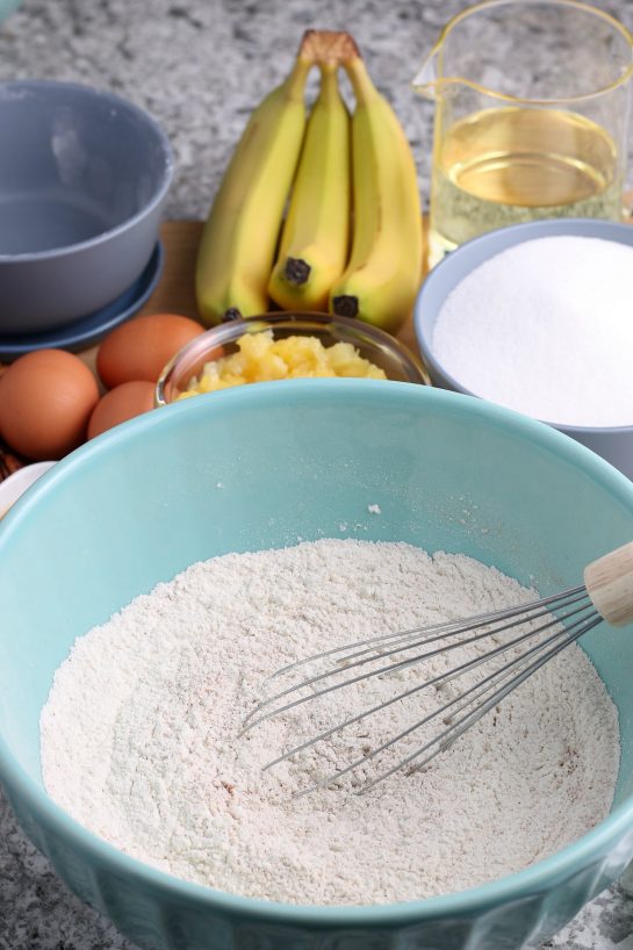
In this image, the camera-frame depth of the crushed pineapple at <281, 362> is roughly 91.4 cm.
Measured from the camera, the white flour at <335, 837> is 72.8 cm away.
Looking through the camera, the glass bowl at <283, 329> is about 95.5 cm away.
